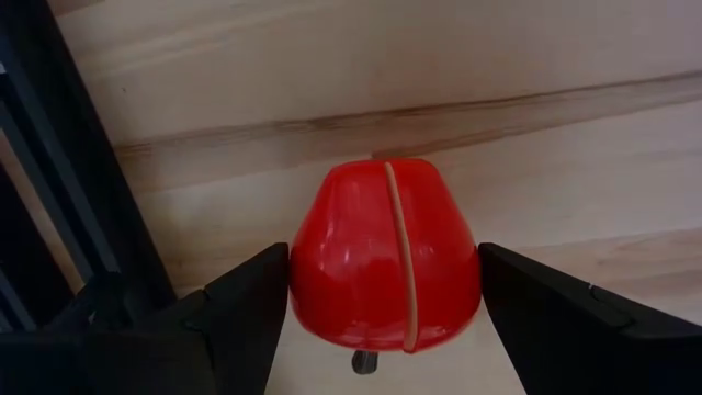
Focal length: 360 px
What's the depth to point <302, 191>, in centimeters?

Looks like 13.7 centimeters.

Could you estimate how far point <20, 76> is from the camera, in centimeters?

That's 11.4 centimeters.

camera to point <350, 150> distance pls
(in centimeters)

12.9 centimeters from the camera.

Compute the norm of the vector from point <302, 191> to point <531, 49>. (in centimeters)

Roughly 9.2 centimeters in a straight line.

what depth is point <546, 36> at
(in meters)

Depth: 0.110 meters.

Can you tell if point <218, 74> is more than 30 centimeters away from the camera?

No.

